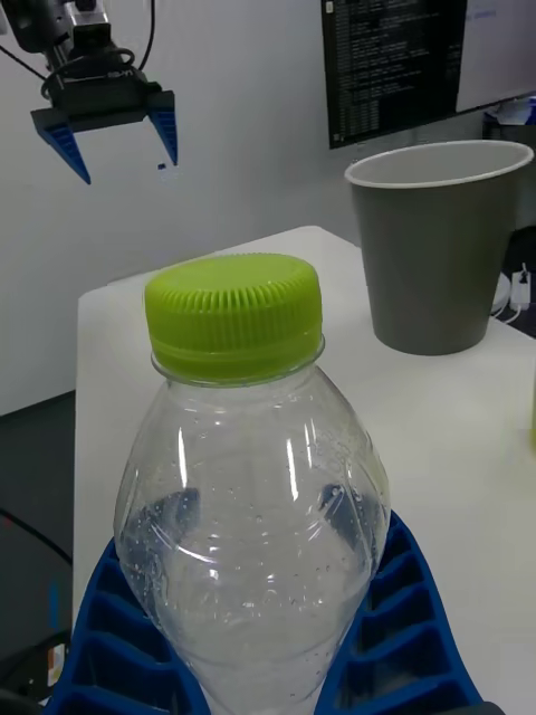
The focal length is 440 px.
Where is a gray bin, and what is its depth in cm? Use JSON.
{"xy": [434, 241], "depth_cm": 48.3}
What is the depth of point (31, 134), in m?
1.494
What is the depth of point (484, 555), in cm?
35.6
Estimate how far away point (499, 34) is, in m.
1.644
